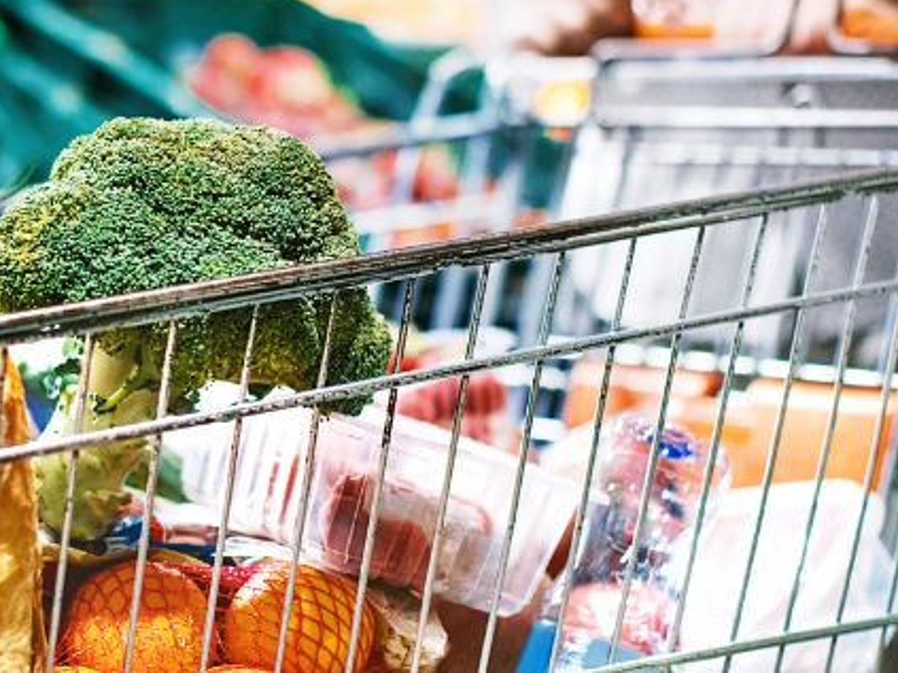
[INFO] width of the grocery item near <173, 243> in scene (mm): 166
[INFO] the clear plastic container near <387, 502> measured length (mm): 199
